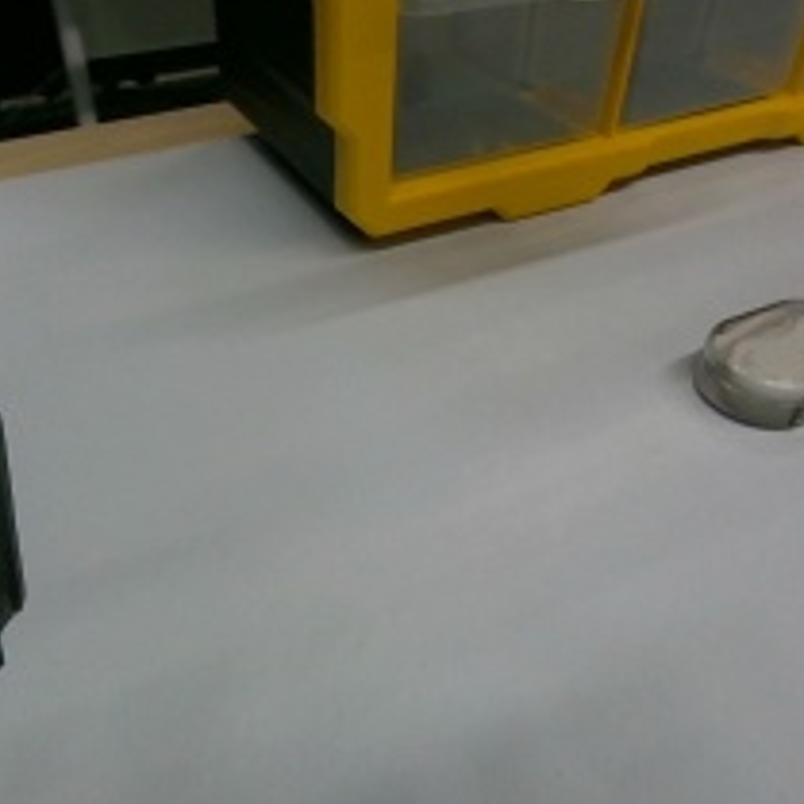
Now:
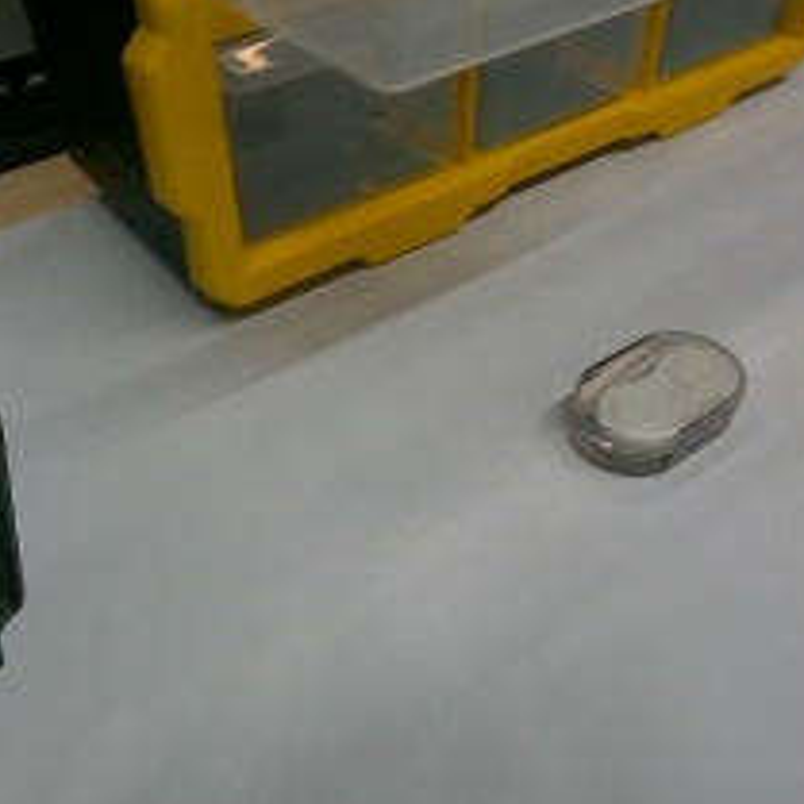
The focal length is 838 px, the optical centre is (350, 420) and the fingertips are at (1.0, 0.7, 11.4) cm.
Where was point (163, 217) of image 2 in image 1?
[318, 134]
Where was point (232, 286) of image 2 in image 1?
[373, 213]
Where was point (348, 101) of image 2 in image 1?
[495, 73]
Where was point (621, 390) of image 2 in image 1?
[755, 343]
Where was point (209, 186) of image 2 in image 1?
[371, 104]
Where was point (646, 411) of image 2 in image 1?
[780, 364]
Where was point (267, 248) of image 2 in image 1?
[410, 183]
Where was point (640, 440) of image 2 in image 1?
[772, 388]
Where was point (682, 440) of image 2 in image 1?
out of view
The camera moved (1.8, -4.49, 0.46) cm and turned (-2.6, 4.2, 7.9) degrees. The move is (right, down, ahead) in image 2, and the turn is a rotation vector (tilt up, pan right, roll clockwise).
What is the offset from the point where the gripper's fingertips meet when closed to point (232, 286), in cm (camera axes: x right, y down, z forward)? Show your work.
In image 1: (373, 213)
Lens distortion: small
With the camera's turn undone = (373, 213) rotated by (2.6, -4.2, -7.9) degrees = (280, 175)
Shift in y = 175 - 286 = -111 px
Pixels from centre = 175 - 420 = -245 px
Depth = (focal length · move down - pixels from centre · move ahead) / shift = (838 · (-4.49) - (-245) · 0.46) / (-111) = (-3762.62 - (-112.7)) / (-111) = -3649.92 / (-111) = 32.9 cm
Right of the camera = (x - centre x) · depth / focal length = (232 - 350) · 32.9 / 838 = -4.6 cm
Down from the camera = (y - centre y) · depth / focal length = (286 - 420) · 32.9 / 838 = -5.3 cm
From the fingertips = (right, down, depth) - fingertips = (-4.6, -5.3, 32.9) - (1.0, 0.7, 11.4) = (-5.6, -6.0, 21.5) cm
Between the fingers? no
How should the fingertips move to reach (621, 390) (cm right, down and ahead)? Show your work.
In image 1: (755, 343)
Lens distortion: small
With the camera's turn undone = (755, 343) rotated by (2.6, -4.2, -7.9) degrees = (668, 258)
Shift in y = 258 - 390 = -132 px
Pixels from centre = 258 - 420 = -162 px
Depth = (focal length · move down - pixels from centre · move ahead) / shift = (838 · (-4.49) - (-162) · 0.46) / (-132) = (-3762.62 - (-74.52)) / (-132) = -3688.1 / (-132) = 27.9 cm
Right of the camera = (x - centre x) · depth / focal length = (621 - 350) · 27.9 / 838 = 9.0 cm
Down from the camera = (y - centre y) · depth / focal length = (390 - 420) · 27.9 / 838 = -1.0 cm
From the fingertips = (right, down, depth) - fingertips = (9.0, -1.0, 27.9) - (1.0, 0.7, 11.4) = (8.0, -1.7, 16.5) cm
Between the fingers? no
